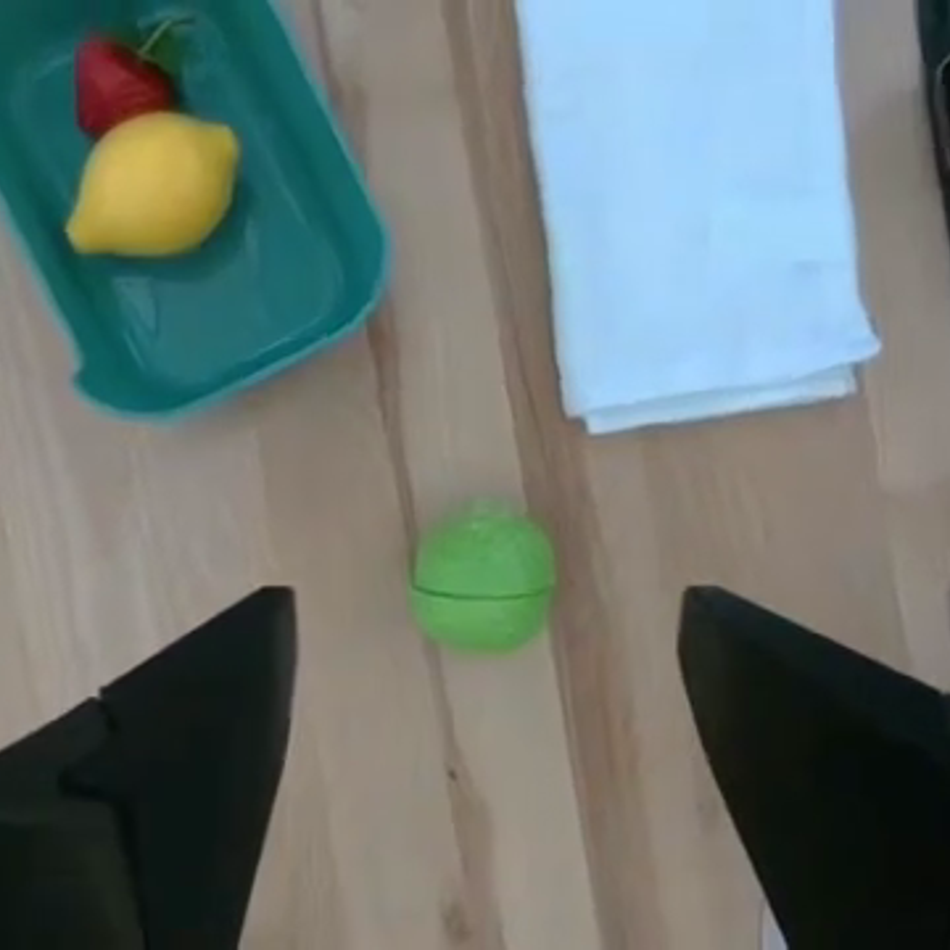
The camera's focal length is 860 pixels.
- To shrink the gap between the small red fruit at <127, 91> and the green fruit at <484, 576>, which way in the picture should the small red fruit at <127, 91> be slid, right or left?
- Right.
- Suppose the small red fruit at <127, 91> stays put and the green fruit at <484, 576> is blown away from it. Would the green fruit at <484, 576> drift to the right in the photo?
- Yes.
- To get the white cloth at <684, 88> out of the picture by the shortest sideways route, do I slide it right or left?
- Right.
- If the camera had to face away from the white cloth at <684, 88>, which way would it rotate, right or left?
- Left.
